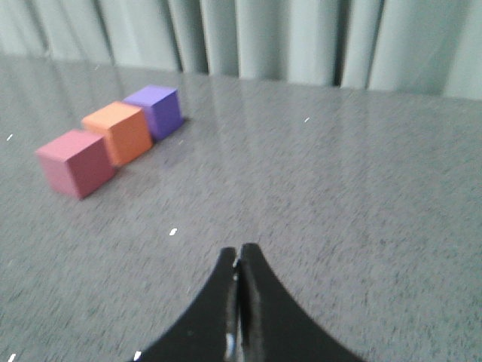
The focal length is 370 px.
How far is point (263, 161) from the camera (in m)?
0.50
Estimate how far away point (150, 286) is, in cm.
34.1
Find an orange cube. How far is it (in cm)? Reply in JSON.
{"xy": [121, 122], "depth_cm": 50.4}
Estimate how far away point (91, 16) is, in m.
0.88
